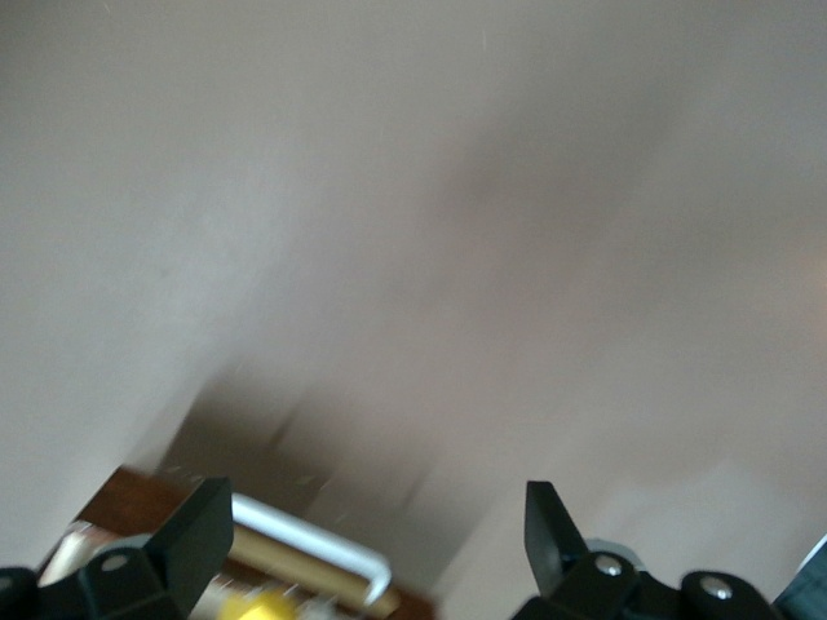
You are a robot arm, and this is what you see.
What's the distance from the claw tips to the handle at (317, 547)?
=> Approx. 12.0 inches.
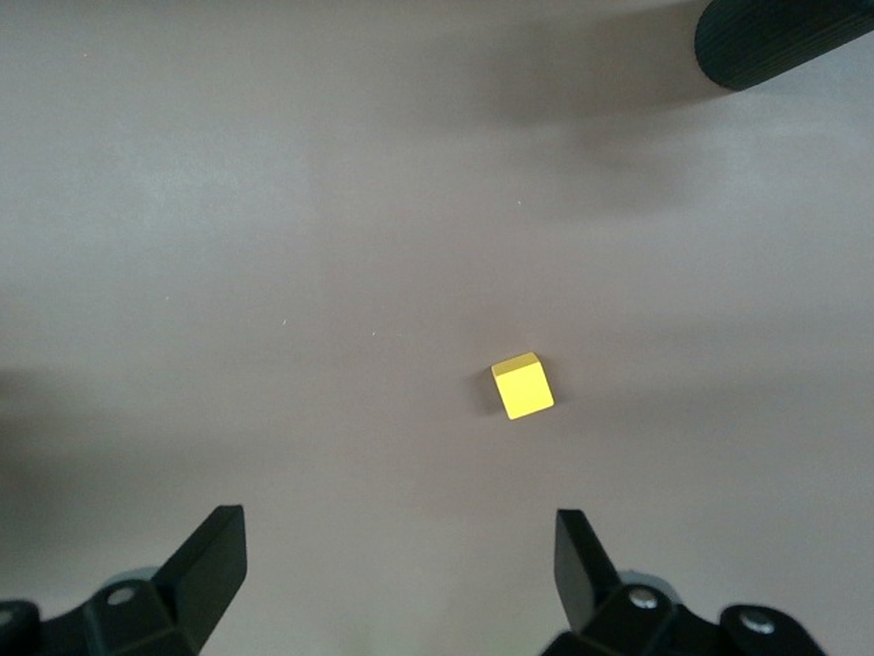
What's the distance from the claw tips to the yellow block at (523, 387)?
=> Approx. 15.5 inches.
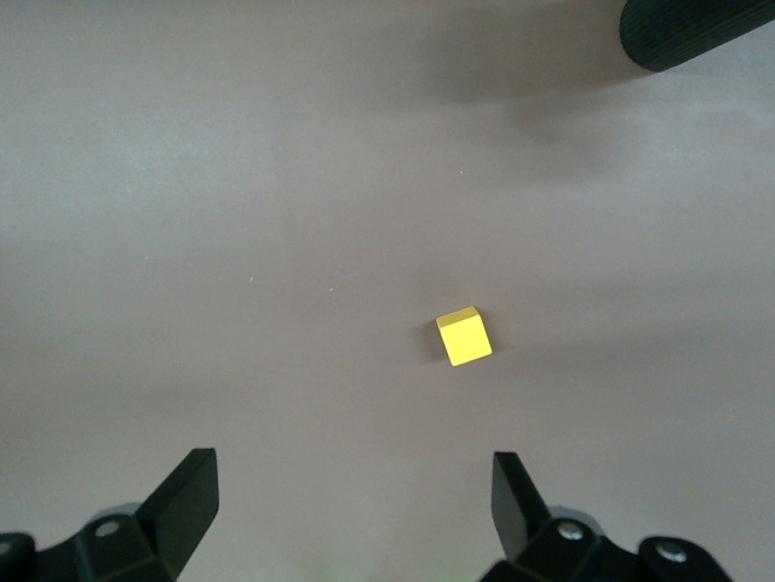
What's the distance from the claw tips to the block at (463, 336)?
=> Approx. 15.3 inches.
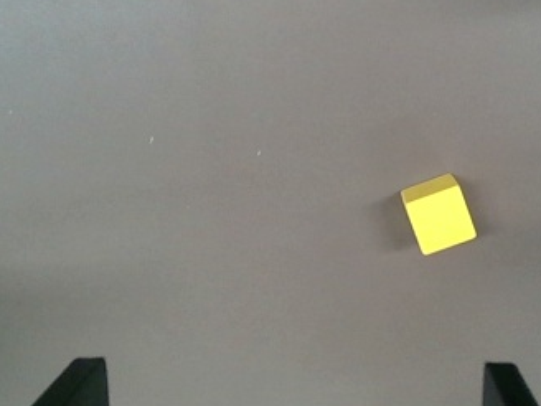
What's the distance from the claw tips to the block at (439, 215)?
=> Approx. 15.5 inches.
